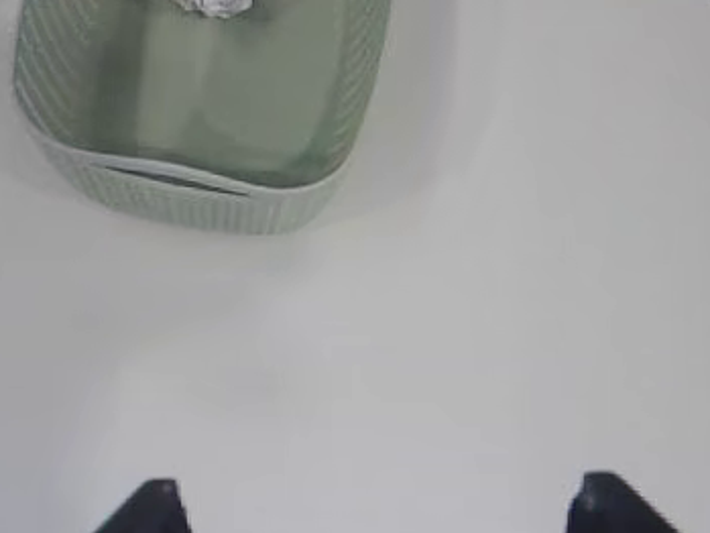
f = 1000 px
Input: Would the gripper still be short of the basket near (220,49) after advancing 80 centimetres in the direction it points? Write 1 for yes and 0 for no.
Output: 0
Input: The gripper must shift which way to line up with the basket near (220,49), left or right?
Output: left
